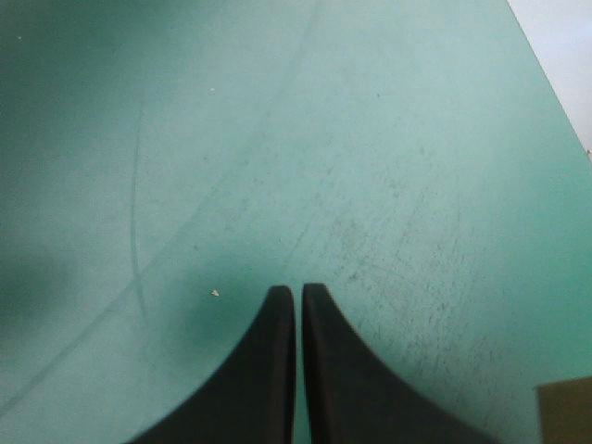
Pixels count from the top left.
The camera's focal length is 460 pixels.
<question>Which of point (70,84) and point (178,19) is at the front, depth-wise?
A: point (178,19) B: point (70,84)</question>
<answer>B</answer>
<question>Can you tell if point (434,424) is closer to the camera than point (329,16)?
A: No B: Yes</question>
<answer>B</answer>
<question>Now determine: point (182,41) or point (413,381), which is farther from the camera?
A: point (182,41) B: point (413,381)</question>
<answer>B</answer>
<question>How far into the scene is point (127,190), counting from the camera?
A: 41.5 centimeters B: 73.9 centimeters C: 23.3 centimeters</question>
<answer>C</answer>
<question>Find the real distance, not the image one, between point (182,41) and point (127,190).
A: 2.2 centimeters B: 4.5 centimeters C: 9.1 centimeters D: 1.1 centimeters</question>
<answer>C</answer>
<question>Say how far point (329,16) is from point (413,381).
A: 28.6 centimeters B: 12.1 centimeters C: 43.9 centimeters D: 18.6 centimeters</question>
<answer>A</answer>
